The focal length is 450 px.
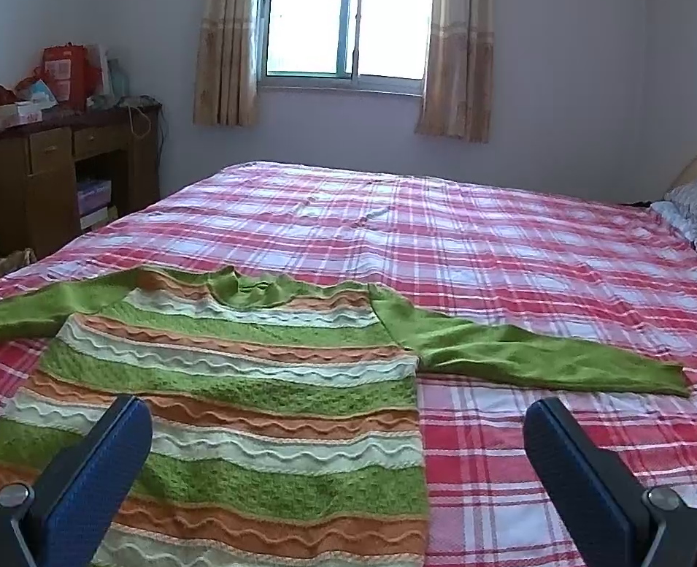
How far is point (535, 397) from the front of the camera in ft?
1.477

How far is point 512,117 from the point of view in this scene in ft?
6.951

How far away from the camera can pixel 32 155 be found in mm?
1439

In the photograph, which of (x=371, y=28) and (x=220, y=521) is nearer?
(x=220, y=521)

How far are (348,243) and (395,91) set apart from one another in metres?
1.688

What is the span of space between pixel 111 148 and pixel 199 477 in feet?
7.102

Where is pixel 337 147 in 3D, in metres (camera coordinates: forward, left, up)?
(2.359, 0.057, 0.733)

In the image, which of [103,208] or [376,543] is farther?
[103,208]

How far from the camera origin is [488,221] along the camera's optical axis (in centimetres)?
111.4

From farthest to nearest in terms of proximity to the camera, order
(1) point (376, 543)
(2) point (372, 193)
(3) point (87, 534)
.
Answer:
1. (2) point (372, 193)
2. (1) point (376, 543)
3. (3) point (87, 534)

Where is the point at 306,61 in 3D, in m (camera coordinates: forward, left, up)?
(2.290, 0.227, 1.239)

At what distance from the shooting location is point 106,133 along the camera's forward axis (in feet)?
6.326

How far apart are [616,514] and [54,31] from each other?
2885mm

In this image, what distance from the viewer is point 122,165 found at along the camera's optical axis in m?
2.157

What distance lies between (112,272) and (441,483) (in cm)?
56.9

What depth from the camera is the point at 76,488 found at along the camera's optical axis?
0.229 ft

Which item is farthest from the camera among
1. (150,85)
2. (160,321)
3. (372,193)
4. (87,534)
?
(150,85)

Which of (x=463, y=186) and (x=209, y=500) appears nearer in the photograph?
(x=209, y=500)

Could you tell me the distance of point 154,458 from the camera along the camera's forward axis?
33.5 cm

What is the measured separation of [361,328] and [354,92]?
6.575 feet

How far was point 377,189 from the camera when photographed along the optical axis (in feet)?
4.398

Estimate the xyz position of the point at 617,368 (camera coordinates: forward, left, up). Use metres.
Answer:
(0.490, -0.343, -0.110)

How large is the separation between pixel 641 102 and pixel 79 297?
263.7 centimetres
